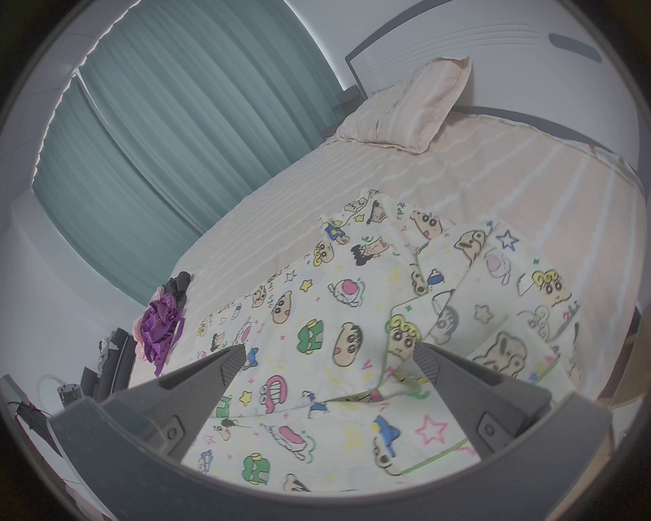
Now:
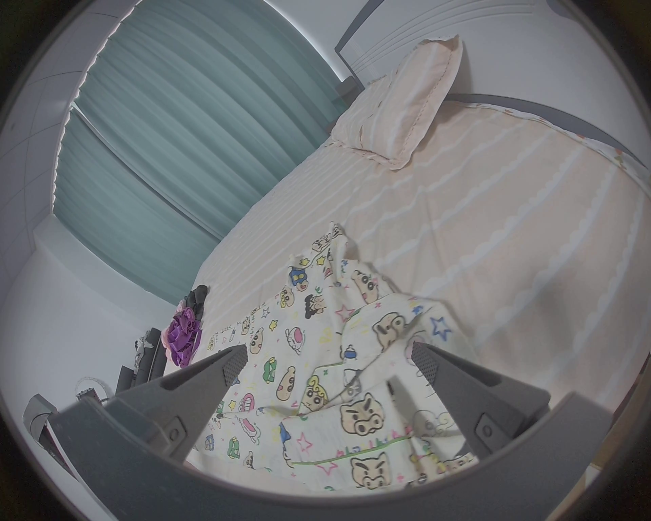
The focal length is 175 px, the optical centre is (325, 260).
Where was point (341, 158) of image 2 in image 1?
[352, 149]
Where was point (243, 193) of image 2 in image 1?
[234, 187]
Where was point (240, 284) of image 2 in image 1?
[241, 261]
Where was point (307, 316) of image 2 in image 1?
[360, 263]
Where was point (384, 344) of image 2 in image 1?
[471, 257]
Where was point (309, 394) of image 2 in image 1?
[397, 337]
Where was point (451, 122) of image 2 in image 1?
[456, 125]
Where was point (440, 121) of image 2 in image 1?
[447, 124]
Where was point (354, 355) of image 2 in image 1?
[441, 279]
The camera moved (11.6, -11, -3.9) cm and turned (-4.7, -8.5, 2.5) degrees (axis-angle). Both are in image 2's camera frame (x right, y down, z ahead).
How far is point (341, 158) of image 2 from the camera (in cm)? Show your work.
In image 1: (352, 149)
Lens distortion: too large to triangulate
Depth ~ 61.2 cm
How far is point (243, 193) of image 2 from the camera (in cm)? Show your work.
In image 1: (234, 187)
Lens distortion: too large to triangulate
Depth ~ 140.7 cm
